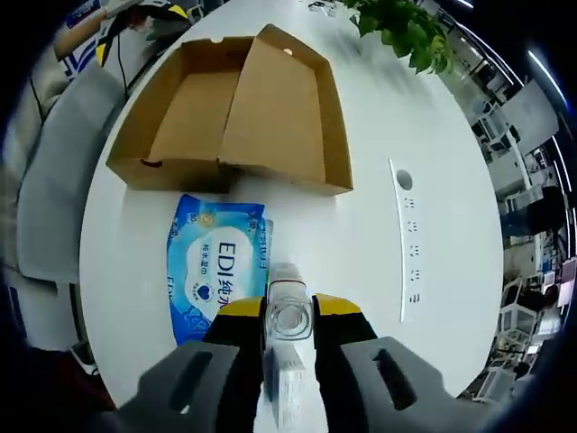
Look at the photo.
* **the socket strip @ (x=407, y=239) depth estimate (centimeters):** 27
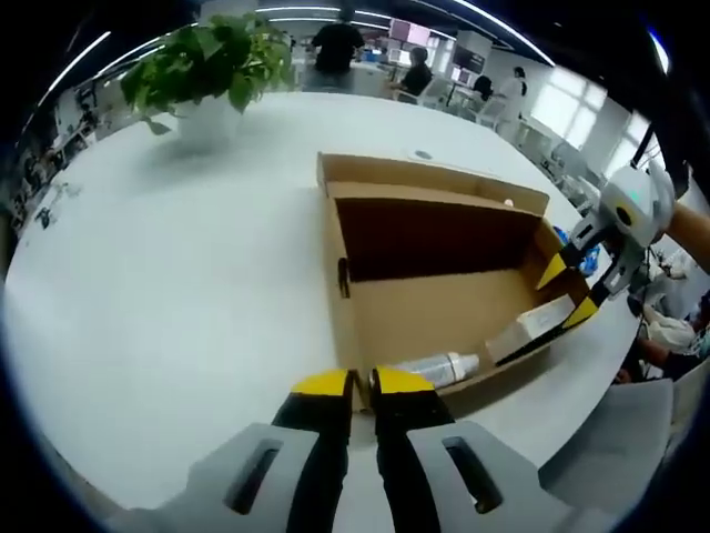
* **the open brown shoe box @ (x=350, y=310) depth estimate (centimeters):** 13
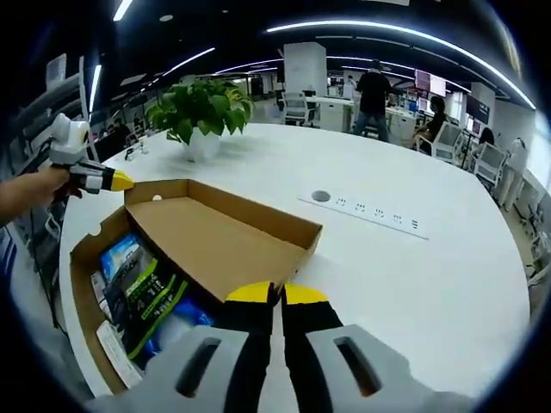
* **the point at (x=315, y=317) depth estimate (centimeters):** 7
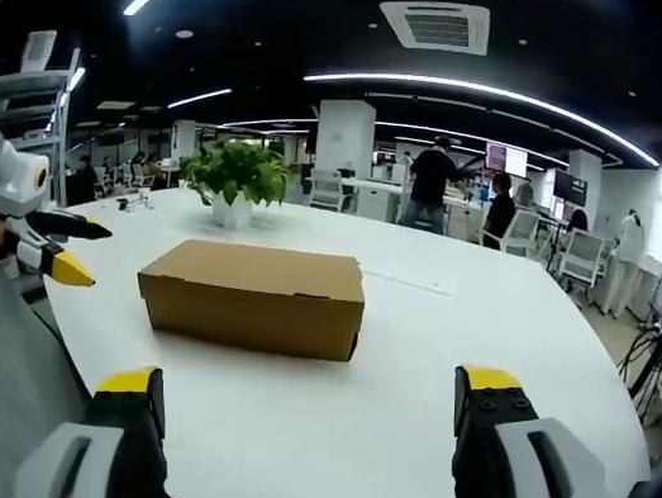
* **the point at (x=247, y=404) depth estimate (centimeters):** 24
